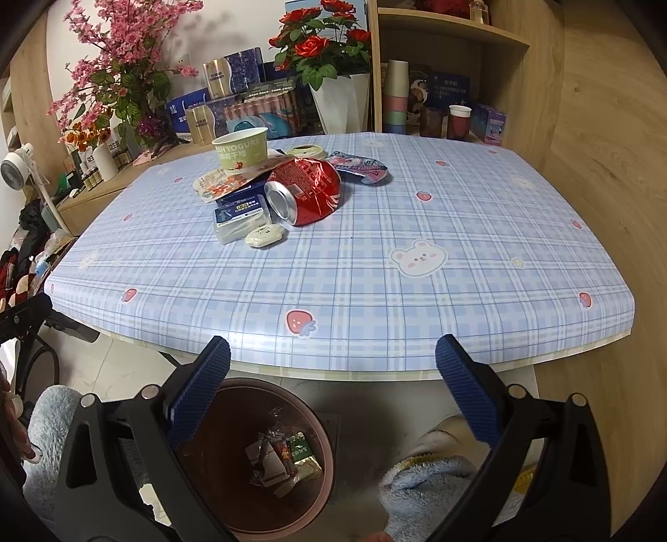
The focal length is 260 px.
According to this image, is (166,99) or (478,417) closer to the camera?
(478,417)

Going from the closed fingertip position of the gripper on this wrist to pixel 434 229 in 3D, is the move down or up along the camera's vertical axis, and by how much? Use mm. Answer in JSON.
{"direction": "up", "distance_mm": 86}

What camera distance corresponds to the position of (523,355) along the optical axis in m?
0.199

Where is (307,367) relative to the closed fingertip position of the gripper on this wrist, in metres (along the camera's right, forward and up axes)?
(-0.026, 0.092, -0.056)

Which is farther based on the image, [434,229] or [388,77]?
[388,77]

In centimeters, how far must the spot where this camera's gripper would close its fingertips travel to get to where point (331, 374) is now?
11.2

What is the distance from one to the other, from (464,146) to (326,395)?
0.763 metres

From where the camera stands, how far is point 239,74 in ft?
2.157

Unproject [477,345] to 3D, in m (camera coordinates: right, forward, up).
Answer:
(0.136, 0.208, -0.074)

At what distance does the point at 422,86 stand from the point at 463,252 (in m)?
0.684

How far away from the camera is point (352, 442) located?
545mm

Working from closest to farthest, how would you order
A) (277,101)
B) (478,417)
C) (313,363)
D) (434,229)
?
1. (478,417)
2. (313,363)
3. (434,229)
4. (277,101)

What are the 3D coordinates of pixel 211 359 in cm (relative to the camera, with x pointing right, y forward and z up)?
(-4.9, 9.1, -3.7)

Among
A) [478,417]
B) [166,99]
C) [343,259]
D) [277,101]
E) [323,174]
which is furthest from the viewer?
[166,99]

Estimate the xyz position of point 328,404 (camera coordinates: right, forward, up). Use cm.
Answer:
(-1.4, 62.3, -37.1)

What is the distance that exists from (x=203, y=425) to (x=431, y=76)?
3.649ft

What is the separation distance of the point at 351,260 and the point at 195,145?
3.137ft

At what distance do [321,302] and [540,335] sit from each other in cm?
24.3

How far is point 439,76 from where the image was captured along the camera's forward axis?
2.157ft

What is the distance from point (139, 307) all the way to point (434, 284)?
0.361 meters

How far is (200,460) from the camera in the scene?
1.039ft

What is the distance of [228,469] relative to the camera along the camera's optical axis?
1.241 ft

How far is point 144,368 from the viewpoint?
68.2cm

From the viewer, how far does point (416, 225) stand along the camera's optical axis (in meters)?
0.327

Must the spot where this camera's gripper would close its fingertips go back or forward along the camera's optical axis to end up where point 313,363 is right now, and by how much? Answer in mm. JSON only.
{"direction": "forward", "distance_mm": 93}

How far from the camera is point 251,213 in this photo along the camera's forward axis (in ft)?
1.069

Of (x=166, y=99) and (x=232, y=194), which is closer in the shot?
(x=232, y=194)
